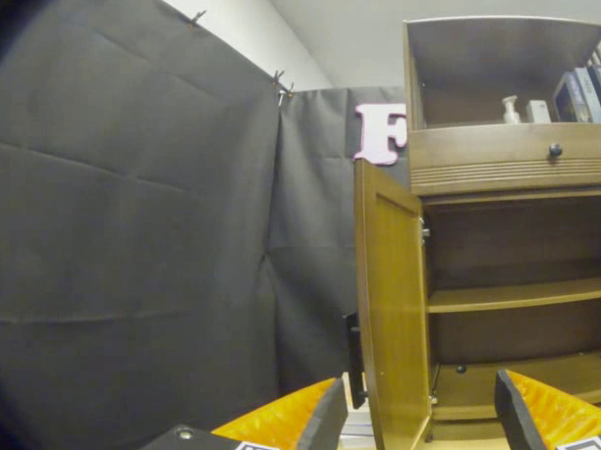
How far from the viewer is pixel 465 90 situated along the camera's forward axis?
0.935 m

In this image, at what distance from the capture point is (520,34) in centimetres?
61.7

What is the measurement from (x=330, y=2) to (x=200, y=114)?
4.911 ft

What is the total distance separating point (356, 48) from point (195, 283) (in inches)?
86.52

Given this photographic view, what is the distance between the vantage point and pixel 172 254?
913mm

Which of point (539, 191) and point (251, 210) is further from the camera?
point (251, 210)

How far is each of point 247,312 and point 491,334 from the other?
0.824 meters

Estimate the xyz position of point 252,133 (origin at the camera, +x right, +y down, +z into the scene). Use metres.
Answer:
(-0.231, -0.440, 1.326)

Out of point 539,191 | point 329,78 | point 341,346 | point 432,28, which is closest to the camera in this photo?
point 539,191

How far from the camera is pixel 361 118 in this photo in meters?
1.413

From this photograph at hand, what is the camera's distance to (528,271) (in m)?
0.729

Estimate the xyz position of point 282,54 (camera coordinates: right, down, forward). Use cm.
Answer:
(-22.4, -125.2, 181.4)

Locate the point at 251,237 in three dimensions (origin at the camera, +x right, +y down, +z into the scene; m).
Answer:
(-0.190, 0.054, 1.205)

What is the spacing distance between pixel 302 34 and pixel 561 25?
6.464 ft

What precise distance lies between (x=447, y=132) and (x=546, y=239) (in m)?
0.516

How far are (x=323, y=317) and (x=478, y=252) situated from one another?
66.5 centimetres

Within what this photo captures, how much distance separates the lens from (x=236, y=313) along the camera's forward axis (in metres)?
1.050

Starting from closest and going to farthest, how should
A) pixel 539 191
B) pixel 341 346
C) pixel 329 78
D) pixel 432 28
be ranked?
pixel 539 191
pixel 432 28
pixel 341 346
pixel 329 78

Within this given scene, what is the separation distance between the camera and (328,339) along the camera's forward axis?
1.173 meters

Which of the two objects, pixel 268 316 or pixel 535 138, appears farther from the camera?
pixel 268 316

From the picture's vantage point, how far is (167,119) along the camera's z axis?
95.5cm

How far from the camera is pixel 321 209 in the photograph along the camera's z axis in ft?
4.260

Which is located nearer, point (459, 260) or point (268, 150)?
point (459, 260)
